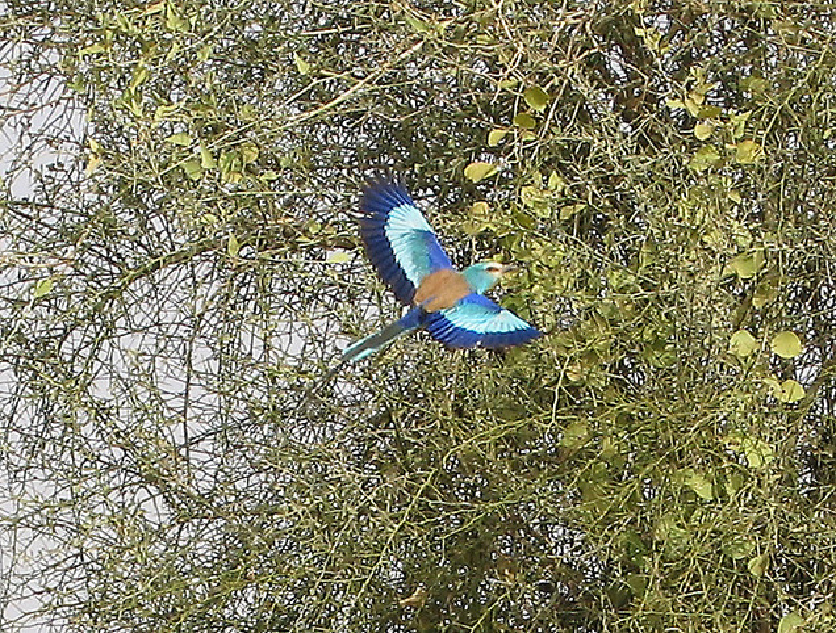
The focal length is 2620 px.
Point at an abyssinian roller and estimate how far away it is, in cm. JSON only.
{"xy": [430, 281], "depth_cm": 383.9}
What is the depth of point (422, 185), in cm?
447.9
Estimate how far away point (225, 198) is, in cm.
419.0
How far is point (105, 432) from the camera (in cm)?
450.1
